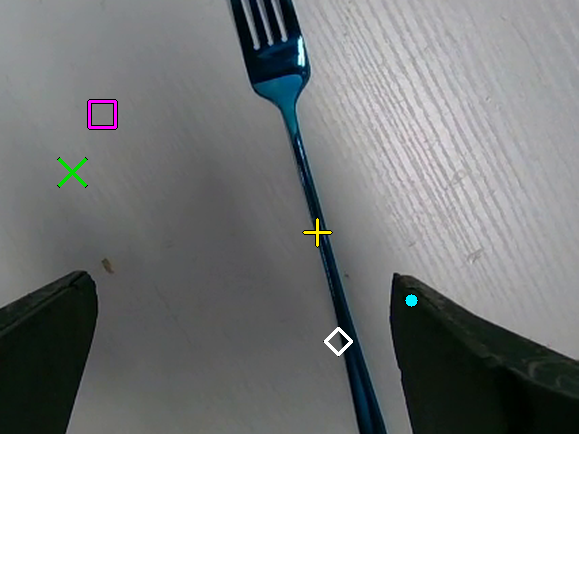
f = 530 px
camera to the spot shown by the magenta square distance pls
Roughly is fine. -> Approximately 0.21 m
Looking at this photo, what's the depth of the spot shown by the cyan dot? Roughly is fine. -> Approximately 0.13 m
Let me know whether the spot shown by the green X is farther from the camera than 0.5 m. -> Nope
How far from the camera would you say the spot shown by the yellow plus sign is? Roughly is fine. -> Approximately 0.22 m
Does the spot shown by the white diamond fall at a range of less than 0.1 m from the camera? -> Nope
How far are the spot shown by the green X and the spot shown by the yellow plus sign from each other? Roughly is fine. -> Approximately 0.11 m
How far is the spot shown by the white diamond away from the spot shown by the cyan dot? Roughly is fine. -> Approximately 0.11 m
